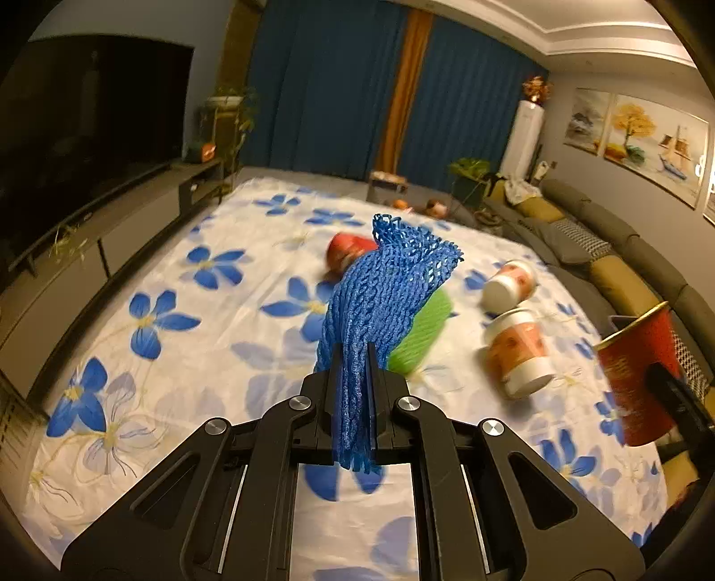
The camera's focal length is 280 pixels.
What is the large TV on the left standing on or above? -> a long, low cabinet
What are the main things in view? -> blue mesh cloth, green object, red can, paper cups, red container, flowered tablecloth, TV, sofa, curtains, wall pictures
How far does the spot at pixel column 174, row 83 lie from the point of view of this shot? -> 102.7 cm.
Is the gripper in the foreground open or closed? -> It is nearly closed, gripping something between its jaws.
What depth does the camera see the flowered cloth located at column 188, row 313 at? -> 25.0 cm.
